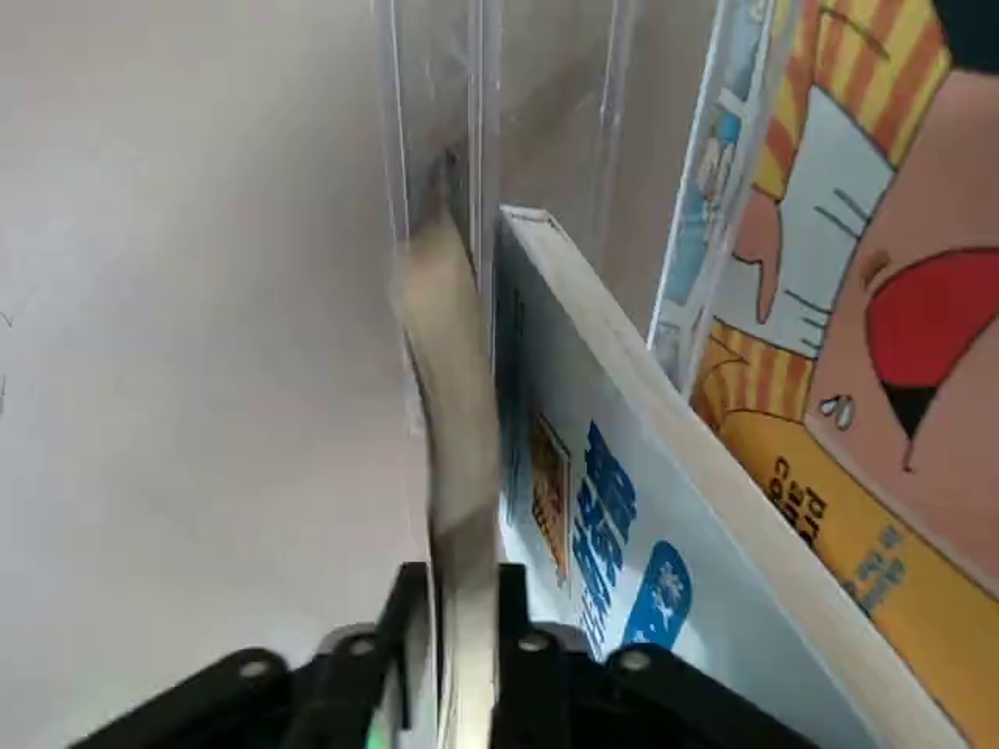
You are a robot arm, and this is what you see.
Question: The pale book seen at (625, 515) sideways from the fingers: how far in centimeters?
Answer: 4.0 cm right.

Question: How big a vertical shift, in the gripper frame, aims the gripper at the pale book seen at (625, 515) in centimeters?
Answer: 1.9 cm up.

